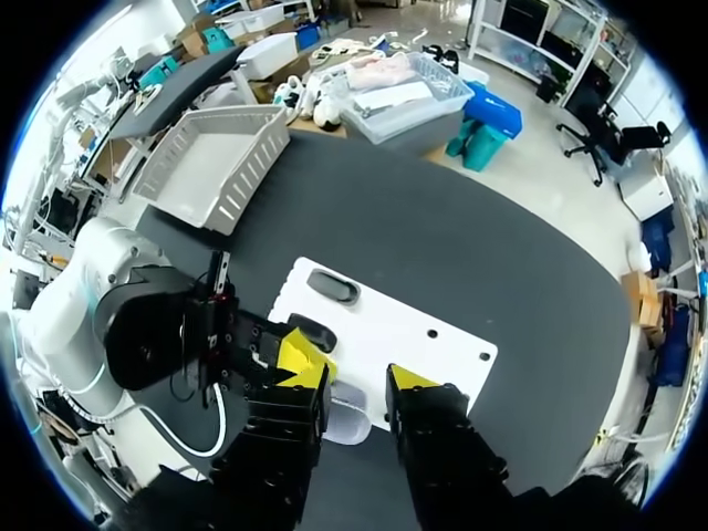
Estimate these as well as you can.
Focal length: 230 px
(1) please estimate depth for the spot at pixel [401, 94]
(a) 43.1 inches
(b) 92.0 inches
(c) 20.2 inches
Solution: (c) 20.2 inches
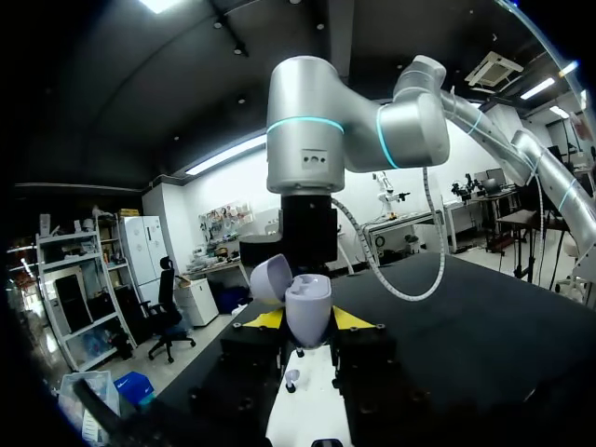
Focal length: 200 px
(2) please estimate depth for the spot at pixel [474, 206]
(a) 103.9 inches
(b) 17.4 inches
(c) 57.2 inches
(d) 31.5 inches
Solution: (a) 103.9 inches
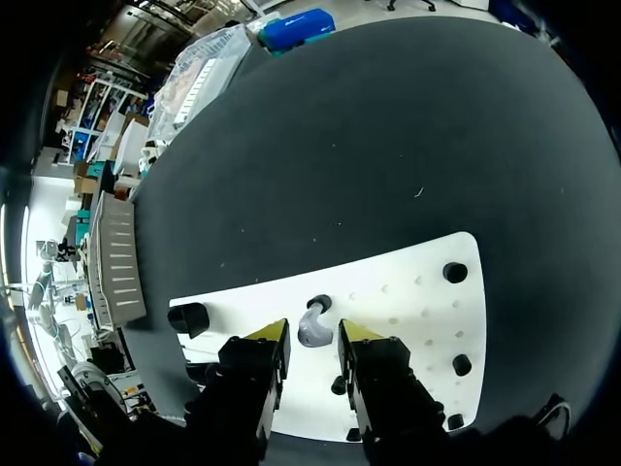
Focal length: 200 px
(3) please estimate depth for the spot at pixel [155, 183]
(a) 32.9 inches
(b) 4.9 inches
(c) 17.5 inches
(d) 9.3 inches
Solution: (d) 9.3 inches
